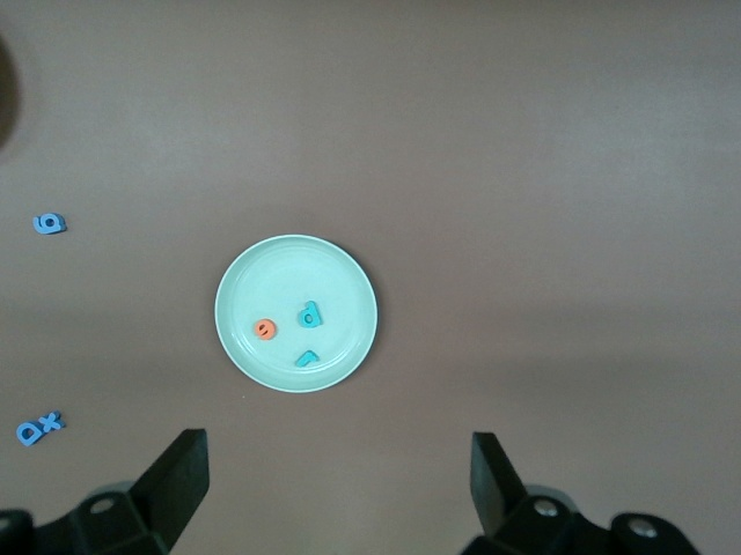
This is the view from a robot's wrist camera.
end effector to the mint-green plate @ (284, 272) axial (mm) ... 401
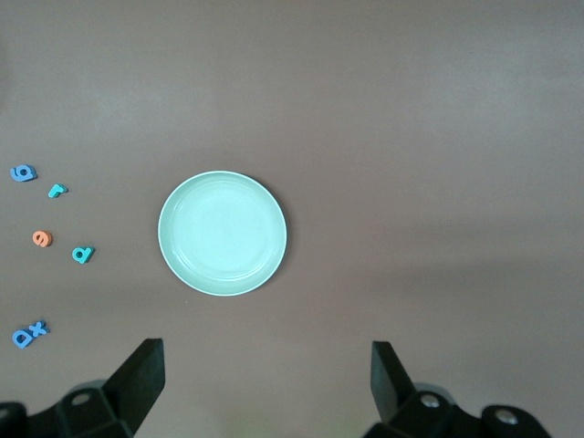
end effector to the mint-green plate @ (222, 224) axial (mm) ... 403
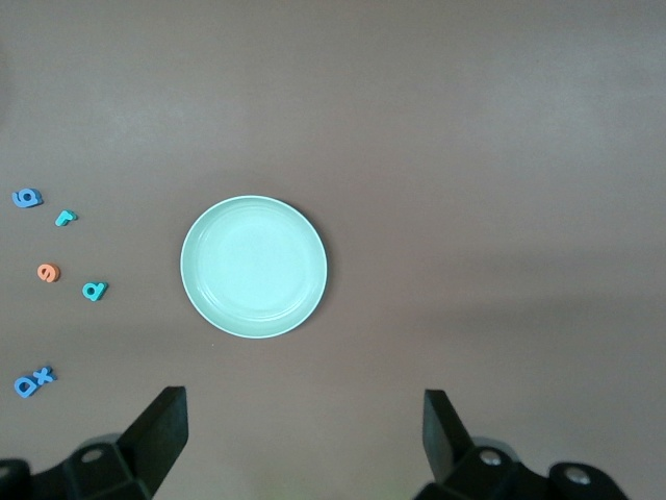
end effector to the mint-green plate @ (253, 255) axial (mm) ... 403
